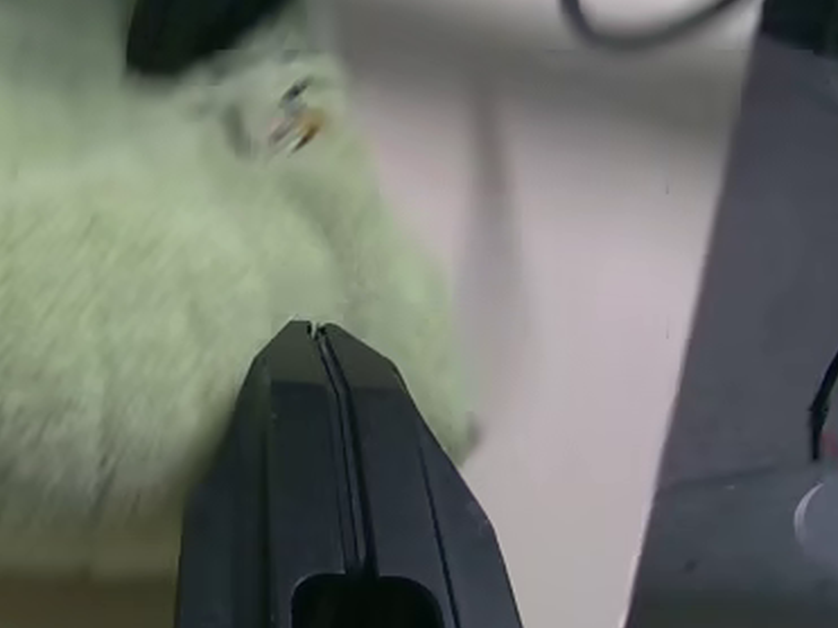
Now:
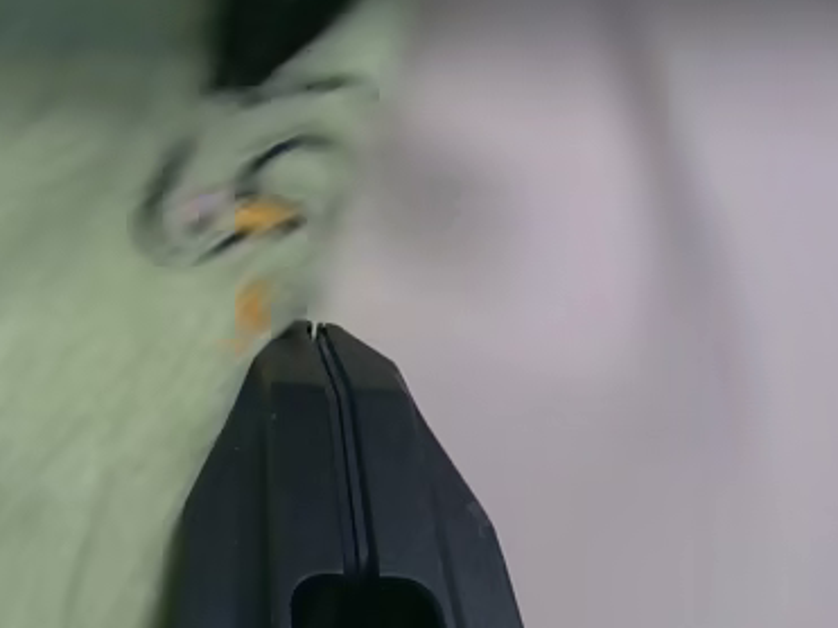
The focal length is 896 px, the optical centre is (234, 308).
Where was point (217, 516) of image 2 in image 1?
on the gripper
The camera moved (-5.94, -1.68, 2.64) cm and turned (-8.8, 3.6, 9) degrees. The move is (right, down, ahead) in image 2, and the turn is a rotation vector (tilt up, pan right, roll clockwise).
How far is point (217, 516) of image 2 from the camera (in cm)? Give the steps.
In image 1: it moves with the camera, so can't triangulate
Estimated depth ≈ 11.8 cm
